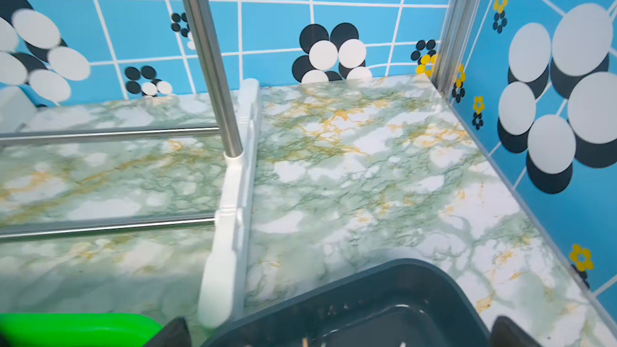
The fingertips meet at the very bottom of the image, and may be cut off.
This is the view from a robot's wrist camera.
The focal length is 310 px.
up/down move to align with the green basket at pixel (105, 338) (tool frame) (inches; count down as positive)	5
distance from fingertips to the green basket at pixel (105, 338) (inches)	9
